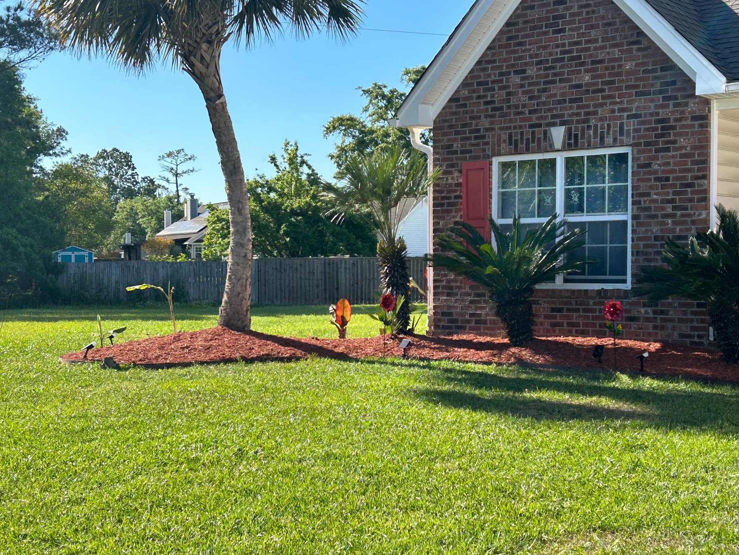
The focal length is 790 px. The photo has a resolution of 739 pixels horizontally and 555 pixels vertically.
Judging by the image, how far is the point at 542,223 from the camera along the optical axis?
11108 millimetres

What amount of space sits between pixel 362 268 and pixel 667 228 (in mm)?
17341

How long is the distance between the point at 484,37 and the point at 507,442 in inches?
291

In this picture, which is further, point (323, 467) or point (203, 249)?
point (203, 249)

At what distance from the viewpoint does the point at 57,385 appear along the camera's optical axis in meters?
8.62

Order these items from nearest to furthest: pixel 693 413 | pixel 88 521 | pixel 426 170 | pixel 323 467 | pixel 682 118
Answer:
1. pixel 88 521
2. pixel 323 467
3. pixel 693 413
4. pixel 682 118
5. pixel 426 170

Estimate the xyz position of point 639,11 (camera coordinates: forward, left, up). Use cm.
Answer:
(1008, -343, 337)

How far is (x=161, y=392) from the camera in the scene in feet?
26.4

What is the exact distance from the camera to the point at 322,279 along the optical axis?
2681cm

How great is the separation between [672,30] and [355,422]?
257 inches

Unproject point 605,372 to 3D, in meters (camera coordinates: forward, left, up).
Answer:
(8.95, -2.67, -1.07)

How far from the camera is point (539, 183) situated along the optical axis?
442 inches

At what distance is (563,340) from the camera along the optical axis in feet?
34.6

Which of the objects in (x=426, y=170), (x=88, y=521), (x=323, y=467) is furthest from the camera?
(x=426, y=170)

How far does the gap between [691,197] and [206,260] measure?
79.1 feet

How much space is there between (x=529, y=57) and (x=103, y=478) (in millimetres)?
8488

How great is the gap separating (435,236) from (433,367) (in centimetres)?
290

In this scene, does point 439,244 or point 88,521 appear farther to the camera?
point 439,244

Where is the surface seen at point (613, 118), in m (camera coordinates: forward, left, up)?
(10.49, -3.22, 2.10)

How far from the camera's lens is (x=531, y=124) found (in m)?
11.1

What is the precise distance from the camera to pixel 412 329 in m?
12.0

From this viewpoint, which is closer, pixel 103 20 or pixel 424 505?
pixel 424 505

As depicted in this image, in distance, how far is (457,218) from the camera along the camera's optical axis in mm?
11703
